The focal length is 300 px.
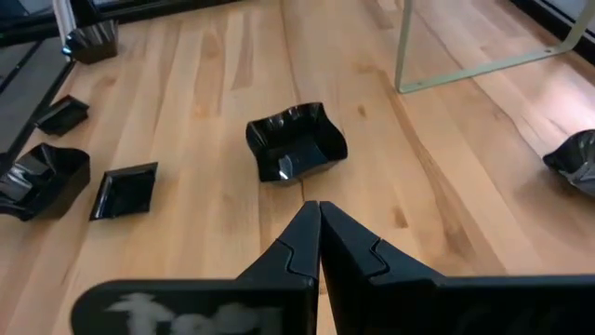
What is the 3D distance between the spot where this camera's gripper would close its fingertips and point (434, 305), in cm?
7.3

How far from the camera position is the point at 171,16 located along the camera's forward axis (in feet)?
1.950

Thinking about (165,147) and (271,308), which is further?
(165,147)

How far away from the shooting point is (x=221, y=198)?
306 mm

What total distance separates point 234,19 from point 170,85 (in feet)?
0.643

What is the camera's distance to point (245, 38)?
49.8 cm

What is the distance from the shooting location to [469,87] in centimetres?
35.5

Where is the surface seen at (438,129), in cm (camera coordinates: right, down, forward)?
(15.3, -3.9, 32.3)

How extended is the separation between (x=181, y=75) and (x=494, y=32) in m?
0.453

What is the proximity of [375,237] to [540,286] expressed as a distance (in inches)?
1.66

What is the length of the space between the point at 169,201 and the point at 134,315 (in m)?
0.299

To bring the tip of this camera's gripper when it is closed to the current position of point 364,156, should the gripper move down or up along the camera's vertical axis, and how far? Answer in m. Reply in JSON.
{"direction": "up", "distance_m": 0.028}

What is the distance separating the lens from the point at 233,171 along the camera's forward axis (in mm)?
326

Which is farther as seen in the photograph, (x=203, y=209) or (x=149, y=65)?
(x=149, y=65)

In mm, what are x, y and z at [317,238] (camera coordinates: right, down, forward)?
(5, 18, 76)

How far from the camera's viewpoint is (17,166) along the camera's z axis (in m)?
0.332

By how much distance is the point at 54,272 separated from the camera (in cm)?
28.0

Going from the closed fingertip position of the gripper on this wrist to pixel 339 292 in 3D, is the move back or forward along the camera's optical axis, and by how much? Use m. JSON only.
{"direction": "back", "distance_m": 0.032}

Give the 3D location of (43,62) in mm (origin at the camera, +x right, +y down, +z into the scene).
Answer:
(-465, -189, 550)

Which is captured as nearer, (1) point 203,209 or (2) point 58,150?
(1) point 203,209

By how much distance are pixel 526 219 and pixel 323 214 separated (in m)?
0.245

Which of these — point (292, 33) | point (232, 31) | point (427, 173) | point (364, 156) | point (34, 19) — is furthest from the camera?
point (34, 19)

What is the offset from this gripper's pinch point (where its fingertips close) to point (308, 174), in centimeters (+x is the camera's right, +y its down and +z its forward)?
(0.2, -1.0, 18.8)

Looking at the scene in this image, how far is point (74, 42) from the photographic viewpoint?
514 mm

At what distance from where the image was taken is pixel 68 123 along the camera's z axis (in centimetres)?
40.9

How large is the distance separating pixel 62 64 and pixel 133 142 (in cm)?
30.7

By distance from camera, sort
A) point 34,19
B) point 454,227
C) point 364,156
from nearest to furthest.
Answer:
point 454,227 → point 364,156 → point 34,19
